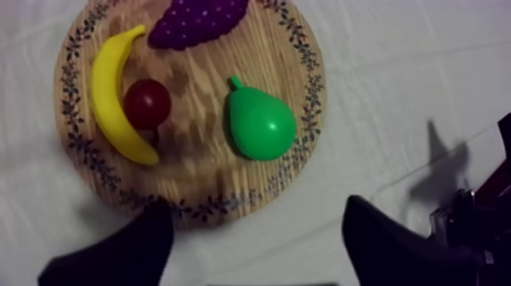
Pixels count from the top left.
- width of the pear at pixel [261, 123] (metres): 0.077
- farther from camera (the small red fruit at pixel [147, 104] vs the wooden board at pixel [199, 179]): wooden board
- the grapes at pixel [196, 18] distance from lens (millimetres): 297
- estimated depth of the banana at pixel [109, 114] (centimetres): 27.3
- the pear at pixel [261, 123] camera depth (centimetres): 29.1
